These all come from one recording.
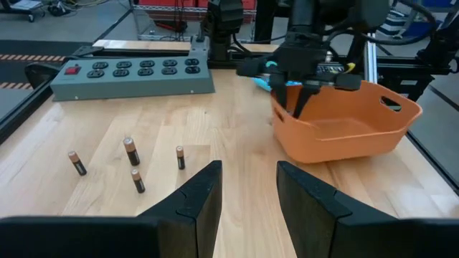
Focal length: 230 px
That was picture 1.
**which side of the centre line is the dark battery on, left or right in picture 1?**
left

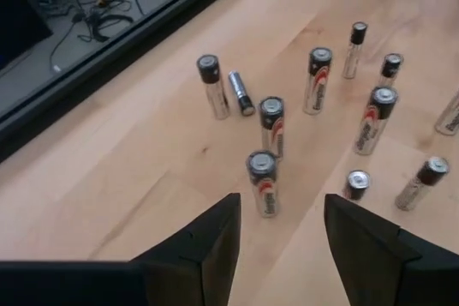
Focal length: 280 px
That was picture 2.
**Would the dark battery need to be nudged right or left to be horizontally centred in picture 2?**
left

